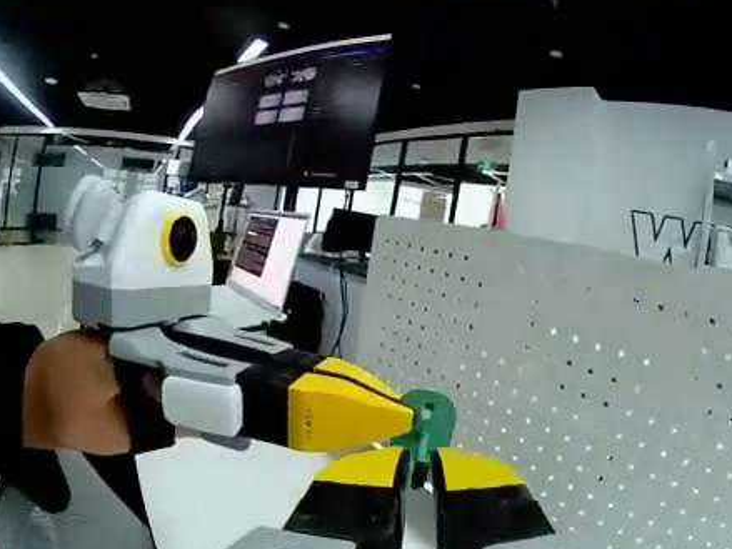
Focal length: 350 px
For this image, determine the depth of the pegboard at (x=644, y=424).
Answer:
approximately 222 mm
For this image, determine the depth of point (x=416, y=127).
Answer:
approximately 4375 mm
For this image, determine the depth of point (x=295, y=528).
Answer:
approximately 60 mm
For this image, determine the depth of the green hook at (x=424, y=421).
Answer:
approximately 130 mm
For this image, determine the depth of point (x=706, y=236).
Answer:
approximately 1253 mm
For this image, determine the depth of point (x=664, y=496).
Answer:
approximately 187 mm
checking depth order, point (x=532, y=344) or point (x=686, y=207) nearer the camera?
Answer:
point (x=532, y=344)
